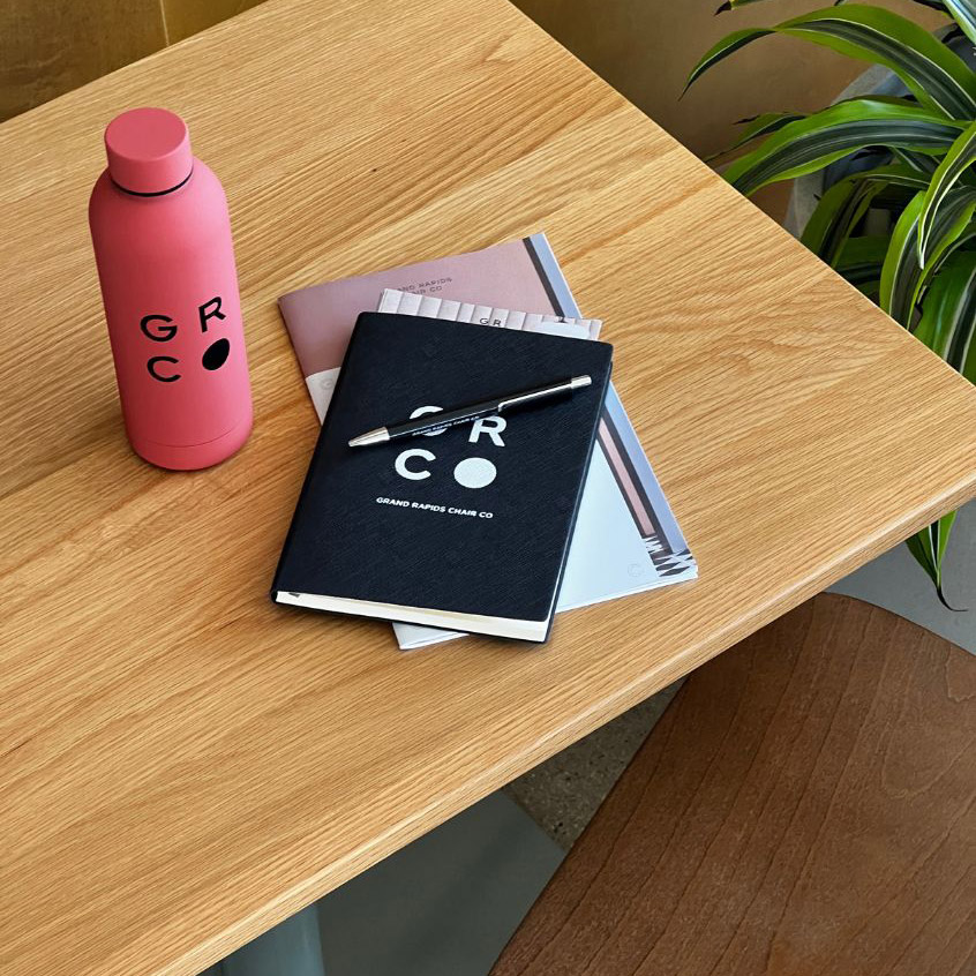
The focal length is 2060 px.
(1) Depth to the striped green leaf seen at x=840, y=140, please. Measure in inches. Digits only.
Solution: 63.8
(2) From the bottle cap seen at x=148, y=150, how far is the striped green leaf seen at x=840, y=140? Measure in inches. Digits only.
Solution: 30.5
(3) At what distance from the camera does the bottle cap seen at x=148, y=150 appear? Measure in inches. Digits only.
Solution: 39.1
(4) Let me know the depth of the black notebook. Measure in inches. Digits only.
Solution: 44.4
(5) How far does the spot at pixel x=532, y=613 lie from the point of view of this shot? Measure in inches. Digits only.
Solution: 42.5
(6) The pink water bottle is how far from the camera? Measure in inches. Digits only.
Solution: 41.1
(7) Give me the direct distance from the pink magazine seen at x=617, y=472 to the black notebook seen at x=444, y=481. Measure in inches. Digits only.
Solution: 3.9
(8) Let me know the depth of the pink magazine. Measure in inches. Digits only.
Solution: 45.4
